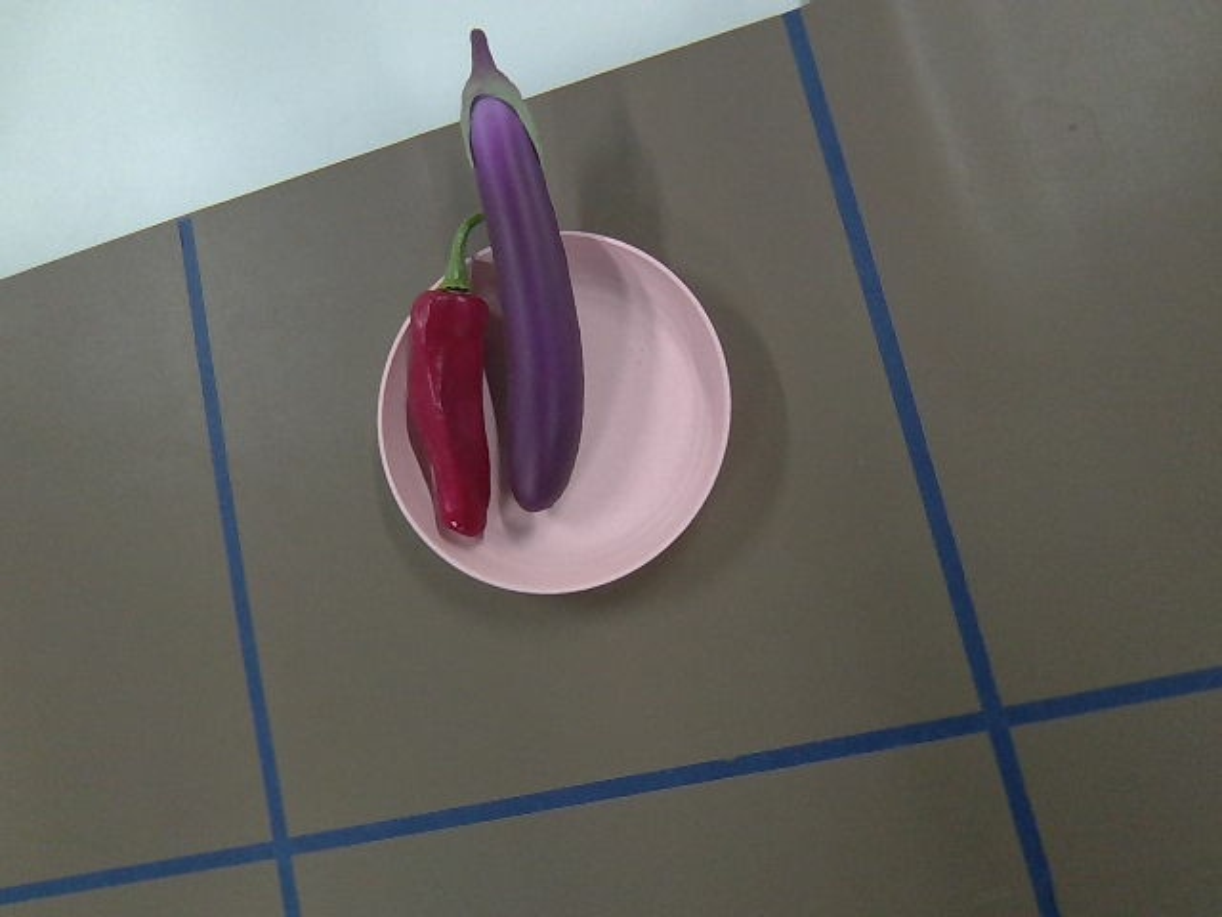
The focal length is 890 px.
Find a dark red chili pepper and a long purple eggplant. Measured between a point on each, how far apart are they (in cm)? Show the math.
Dark red chili pepper: pixel (447, 314), depth ≈ 48.2 cm
Long purple eggplant: pixel (545, 390), depth ≈ 46.2 cm
Gap in the image plane ≈ 6.9 cm
Depth gap = 48.2 - 46.2 = 2.0 cm
Total distance = sqrt(gap in the image plane^2 + depth gap^2) = sqrt(6.9^2 + 2.0^2) = 7.2 cm
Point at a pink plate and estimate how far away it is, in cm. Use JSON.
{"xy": [655, 430], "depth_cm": 49.3}
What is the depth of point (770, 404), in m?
0.483
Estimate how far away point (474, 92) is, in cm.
45.6
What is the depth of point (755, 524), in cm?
47.8
